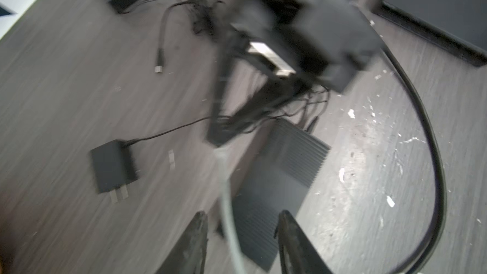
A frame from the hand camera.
**Question:** Tell me the along-axis distance from the gripper's tips to the adapter at x=113, y=163. (in m)
**Answer:** That'd be 0.109 m.

**Question:** How far across, left or right, is the adapter at x=113, y=163 from the jaws, in m?
**Answer:** Best guess: 0.146 m to the left.

